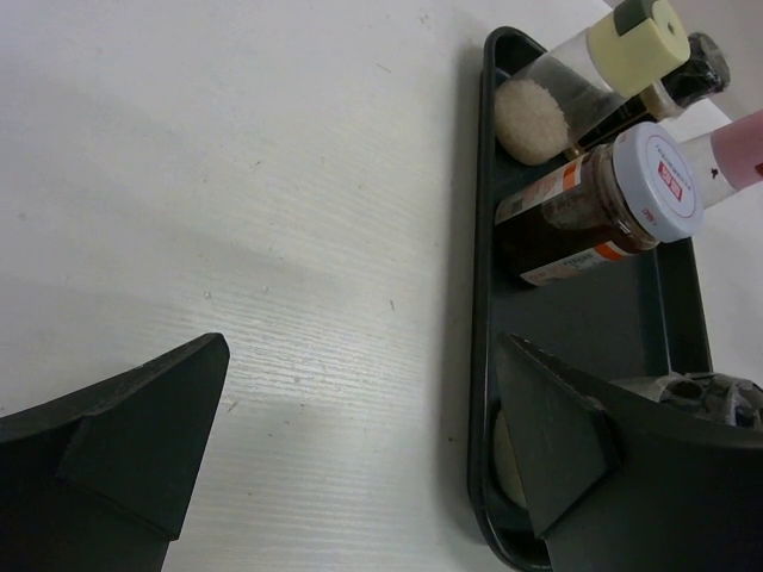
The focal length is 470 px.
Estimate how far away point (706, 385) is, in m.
0.176
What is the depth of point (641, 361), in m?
0.345
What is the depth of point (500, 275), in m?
0.285
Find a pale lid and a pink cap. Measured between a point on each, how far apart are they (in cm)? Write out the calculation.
Pale lid: at (652, 172), depth ≈ 21.7 cm
Pink cap: at (737, 142), depth ≈ 31.9 cm
Offset across the image ≈ 13.0 cm
Depth offset = 31.9 − 21.7 = 10.2 cm
Straight-line distance = √(offset across the image² + depth offset²) = √(13.0² + 10.2²) = 16.5 cm
